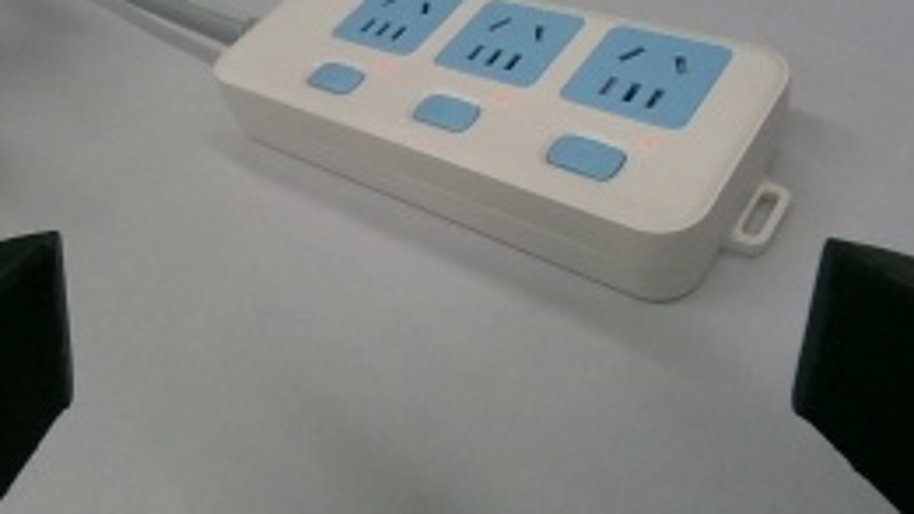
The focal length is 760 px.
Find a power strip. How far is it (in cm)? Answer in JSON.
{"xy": [572, 127], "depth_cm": 19.6}
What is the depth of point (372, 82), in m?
0.231
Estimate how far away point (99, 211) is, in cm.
27.2
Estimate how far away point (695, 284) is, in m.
0.185
